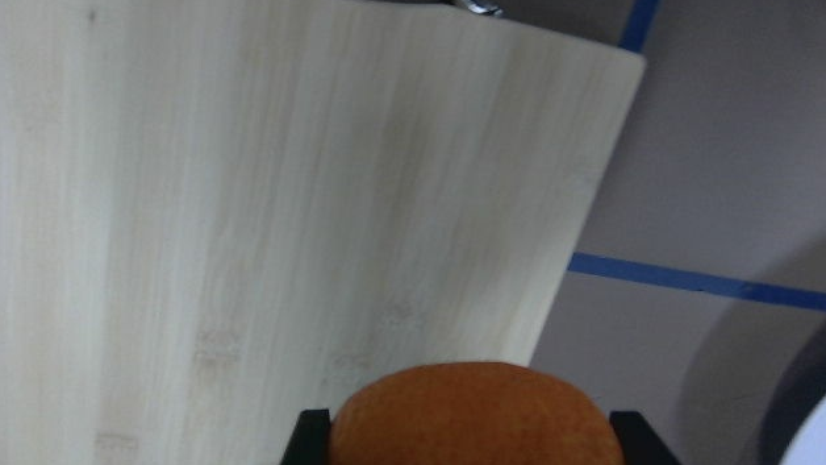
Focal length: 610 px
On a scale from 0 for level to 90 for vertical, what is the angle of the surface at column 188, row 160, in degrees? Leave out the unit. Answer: 2
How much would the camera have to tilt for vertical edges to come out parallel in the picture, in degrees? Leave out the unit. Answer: 65
